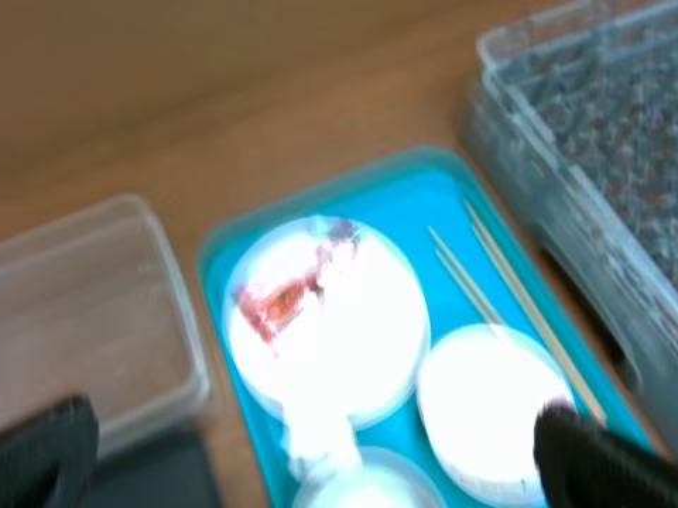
So how far is the surface at (158, 79) from the surface at (13, 346)? Reply in plain English.
My estimate is 32.1 cm.
Please tell me whether the surface at (47, 47) or the surface at (349, 30) is farther from the camera. Reply in plain English.
The surface at (349, 30) is deeper.
What's the distance to the surface at (198, 246) from the camera position? Reply in plain English.
Somewhere near 50.1 cm.
Estimate how far from the lens the surface at (13, 346) is. Reply in plain English.
44.9 cm or so.
From this vantage point, how far off is the surface at (674, 58)? Reply in plain English.
Close to 55.3 cm.
What is the distance between the surface at (198, 246) and the surface at (47, 47), measured point to point? Reply in plain English.
23.9 cm
Distance between the surface at (349, 30) and the surface at (674, 58) please
Reply in plain English.
About 38.2 cm, straight-line.
